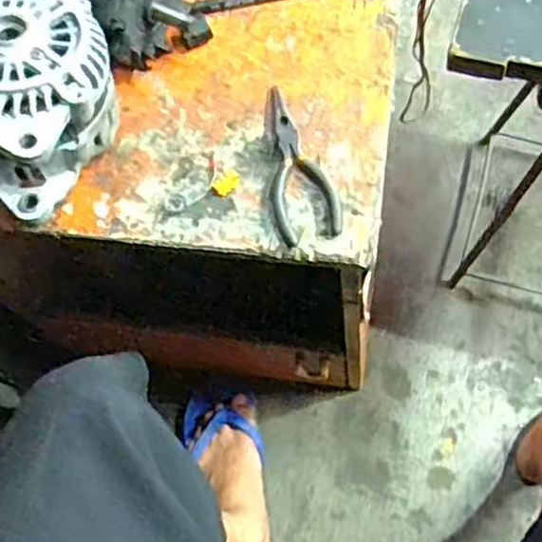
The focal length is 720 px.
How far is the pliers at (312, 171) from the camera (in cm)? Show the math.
Edges: (274, 86), (335, 237)
Real span across the view ≈ 13.6 cm
Apparent span = √((335 − 274)² + (237 − 86)²) = 163 px
Depth = focal length × real span / apparent span = 720 × 13.6 / 163 = 60.1 cm
